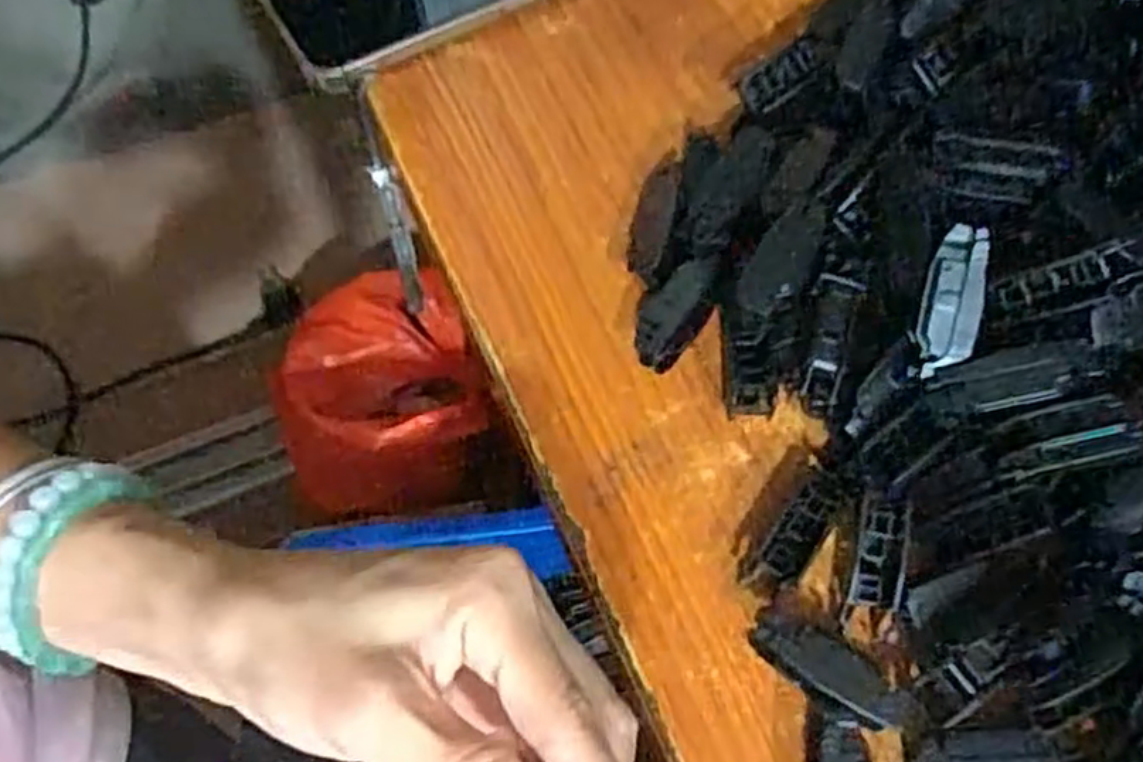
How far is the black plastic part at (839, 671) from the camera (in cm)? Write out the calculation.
Endpoints: (759, 618), (907, 724)
Real size ≈ 5.6 cm
Size in the image = √((907 - 759)² + (724 - 618)²) = 182 px
Focal length ≈ 970 px
Distance from the camera = focal length × real size / size in the image = 970 × 5.6 / 182 = 29.8 cm
